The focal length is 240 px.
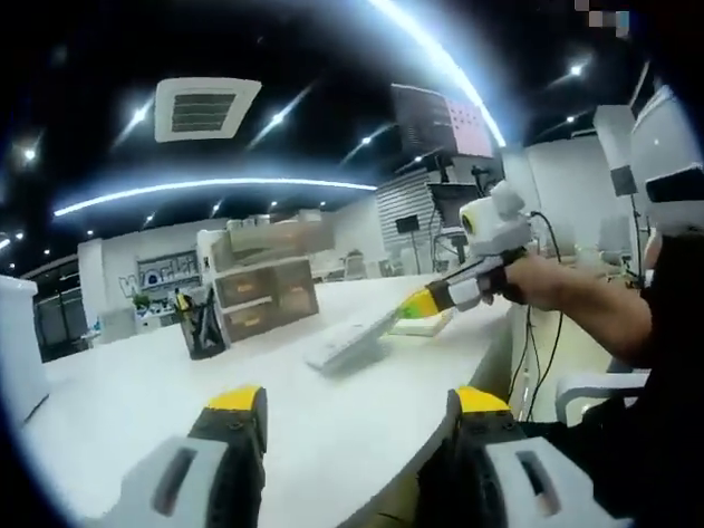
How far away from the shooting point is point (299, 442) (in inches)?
5.16

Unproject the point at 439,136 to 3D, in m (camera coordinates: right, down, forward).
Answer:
(0.375, -0.565, 0.875)

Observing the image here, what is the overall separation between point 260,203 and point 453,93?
4523mm

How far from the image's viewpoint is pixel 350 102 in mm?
2473

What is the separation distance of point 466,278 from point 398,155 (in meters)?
4.70

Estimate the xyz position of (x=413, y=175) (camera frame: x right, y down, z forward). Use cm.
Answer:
(137.0, -200.7, 494.0)

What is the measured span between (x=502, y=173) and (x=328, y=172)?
363.6 centimetres

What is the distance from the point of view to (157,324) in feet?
6.19

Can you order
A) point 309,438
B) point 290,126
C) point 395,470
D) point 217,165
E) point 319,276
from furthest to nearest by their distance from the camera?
point 319,276 → point 217,165 → point 290,126 → point 309,438 → point 395,470

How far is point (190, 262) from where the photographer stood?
4.17 meters

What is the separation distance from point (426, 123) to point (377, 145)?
10.782 ft

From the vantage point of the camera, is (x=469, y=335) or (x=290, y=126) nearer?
(x=469, y=335)

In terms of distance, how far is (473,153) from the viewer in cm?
95.2

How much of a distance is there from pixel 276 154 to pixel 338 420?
3.88m

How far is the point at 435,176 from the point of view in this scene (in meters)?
4.67

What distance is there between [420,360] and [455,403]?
154mm

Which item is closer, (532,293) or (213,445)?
(213,445)

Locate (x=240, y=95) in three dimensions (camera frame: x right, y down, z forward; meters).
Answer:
(-0.983, -1.501, 1.504)

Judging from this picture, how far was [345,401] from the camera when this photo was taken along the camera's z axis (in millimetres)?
182

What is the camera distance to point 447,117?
88.6cm

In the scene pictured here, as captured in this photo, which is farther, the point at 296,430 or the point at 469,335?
the point at 469,335

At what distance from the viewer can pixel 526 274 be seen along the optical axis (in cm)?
19.4

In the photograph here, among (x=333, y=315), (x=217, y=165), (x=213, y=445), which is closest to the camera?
(x=213, y=445)
